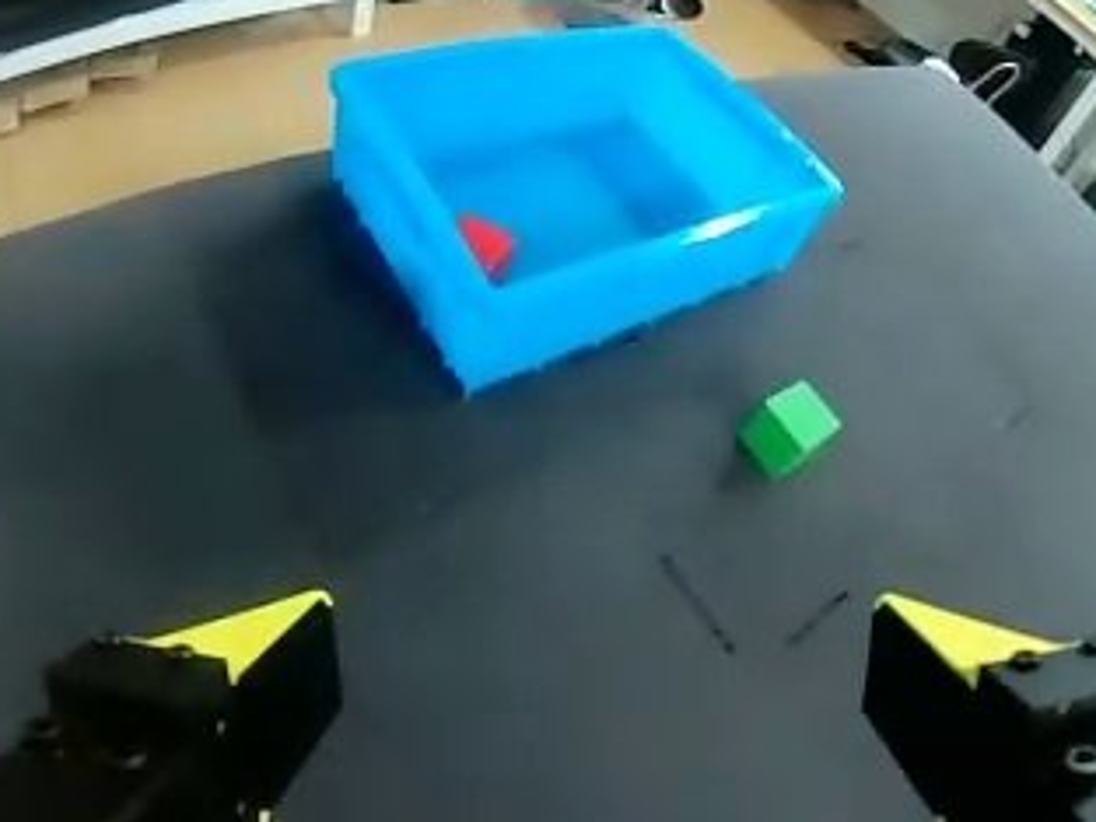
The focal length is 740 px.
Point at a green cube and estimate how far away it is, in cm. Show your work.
Location: (796, 424)
Opposite edges: (753, 459), (821, 399)
Span in pixels = sqrt((821 - 753)**2 + (459 - 399)**2) = 91 px
Actual span ~ 4.3 cm
Distance = focal length * actual span / span in pixels = 740 * 4.3 / 91 = 35.0 cm
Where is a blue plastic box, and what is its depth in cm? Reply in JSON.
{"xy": [649, 190], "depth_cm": 44.2}
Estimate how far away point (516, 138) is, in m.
0.432
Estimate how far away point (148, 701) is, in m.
0.064
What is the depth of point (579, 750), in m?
0.235
